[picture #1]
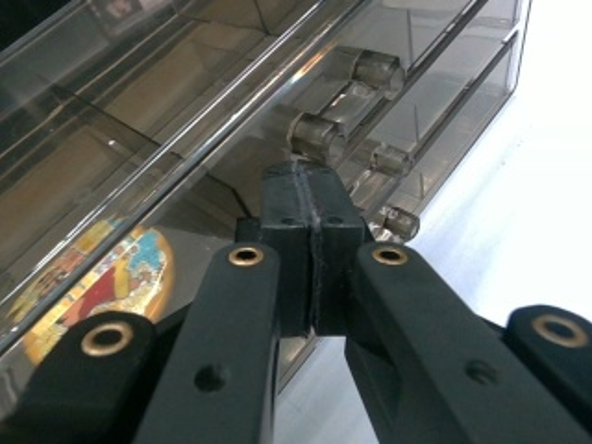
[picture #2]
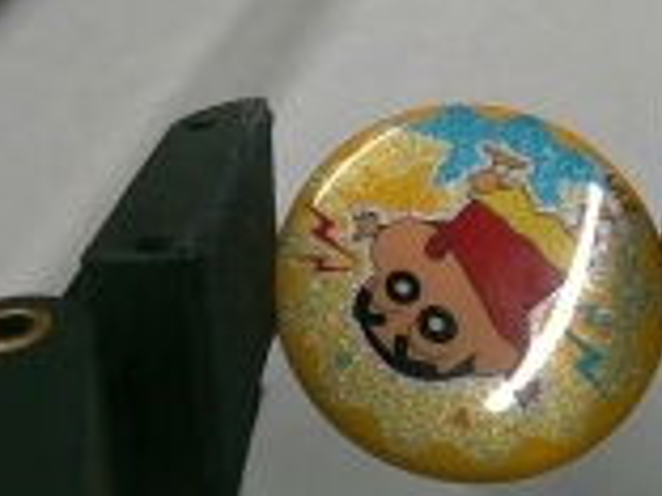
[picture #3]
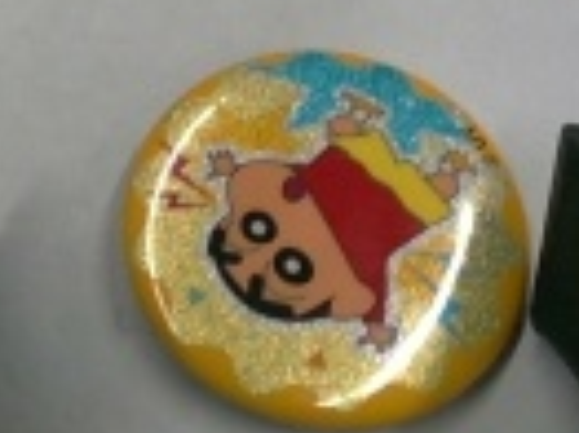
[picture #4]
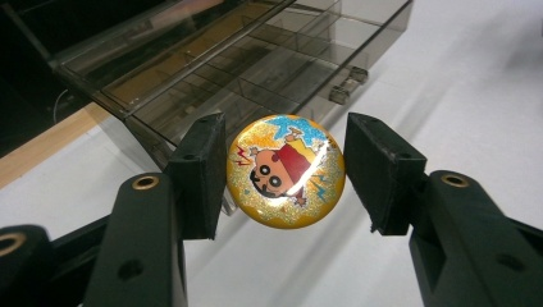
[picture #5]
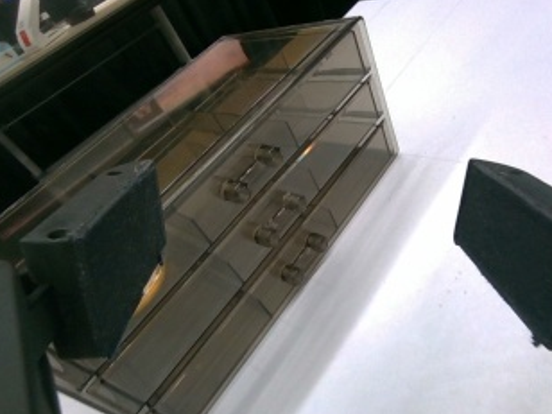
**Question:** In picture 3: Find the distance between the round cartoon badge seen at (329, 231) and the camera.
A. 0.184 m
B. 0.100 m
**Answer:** B

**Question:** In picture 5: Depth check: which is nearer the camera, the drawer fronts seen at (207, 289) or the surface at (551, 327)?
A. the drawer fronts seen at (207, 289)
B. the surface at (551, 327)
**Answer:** B

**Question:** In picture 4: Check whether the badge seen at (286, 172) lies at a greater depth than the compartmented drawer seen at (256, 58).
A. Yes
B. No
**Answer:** B

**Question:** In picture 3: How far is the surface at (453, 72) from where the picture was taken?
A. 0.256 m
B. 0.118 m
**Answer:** B

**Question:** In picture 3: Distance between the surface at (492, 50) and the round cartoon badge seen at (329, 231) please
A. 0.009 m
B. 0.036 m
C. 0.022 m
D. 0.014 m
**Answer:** B

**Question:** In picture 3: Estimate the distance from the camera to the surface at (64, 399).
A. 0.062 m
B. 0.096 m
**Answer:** B

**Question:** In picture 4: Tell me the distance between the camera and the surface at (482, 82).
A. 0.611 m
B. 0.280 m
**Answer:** B

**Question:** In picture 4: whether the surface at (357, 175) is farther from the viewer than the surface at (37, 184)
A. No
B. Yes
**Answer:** A

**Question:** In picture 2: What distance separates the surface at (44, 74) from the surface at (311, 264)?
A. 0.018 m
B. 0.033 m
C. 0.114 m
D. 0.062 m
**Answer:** C

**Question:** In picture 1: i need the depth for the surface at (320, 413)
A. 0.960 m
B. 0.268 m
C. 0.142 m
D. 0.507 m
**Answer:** C

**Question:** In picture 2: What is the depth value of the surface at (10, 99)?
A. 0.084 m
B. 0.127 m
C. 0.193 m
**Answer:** C

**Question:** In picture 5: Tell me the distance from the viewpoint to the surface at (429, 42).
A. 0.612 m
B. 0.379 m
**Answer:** B

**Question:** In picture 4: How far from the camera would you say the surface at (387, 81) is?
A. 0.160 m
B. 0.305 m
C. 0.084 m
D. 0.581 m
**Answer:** B

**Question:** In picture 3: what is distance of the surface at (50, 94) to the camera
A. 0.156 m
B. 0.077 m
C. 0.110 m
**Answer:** C

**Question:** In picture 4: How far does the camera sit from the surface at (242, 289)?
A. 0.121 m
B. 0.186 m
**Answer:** B

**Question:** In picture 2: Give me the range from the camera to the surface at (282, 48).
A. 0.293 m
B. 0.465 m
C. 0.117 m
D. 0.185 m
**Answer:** D

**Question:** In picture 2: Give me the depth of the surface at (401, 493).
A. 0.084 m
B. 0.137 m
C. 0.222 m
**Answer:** B

